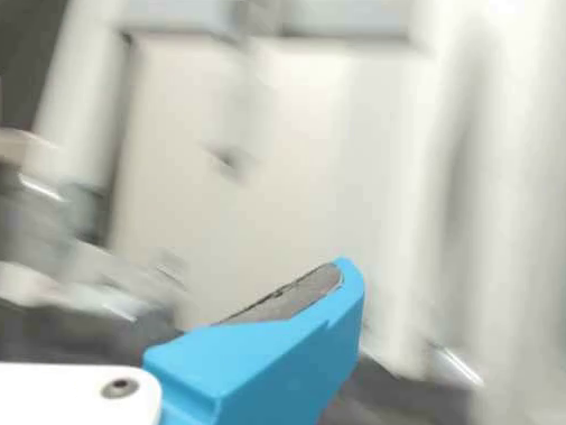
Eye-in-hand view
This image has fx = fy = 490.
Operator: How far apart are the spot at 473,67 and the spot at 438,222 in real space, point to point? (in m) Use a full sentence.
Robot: The segment joining the spot at 473,67 and the spot at 438,222 has a length of 0.136 m.
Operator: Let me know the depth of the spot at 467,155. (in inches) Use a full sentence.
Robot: From where the picture was taken, the spot at 467,155 is about 14.7 in away.
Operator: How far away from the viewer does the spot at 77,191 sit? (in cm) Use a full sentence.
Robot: Measured from the camera, the spot at 77,191 is 38.0 cm away.
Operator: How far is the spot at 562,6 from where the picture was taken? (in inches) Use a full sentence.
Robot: The spot at 562,6 lies at roughly 12.4 in from the camera.
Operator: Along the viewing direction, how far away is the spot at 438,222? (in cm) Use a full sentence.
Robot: The estimated depth of the spot at 438,222 from the camera is 31.7 cm.
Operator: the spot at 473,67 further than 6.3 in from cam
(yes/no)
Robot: Yes
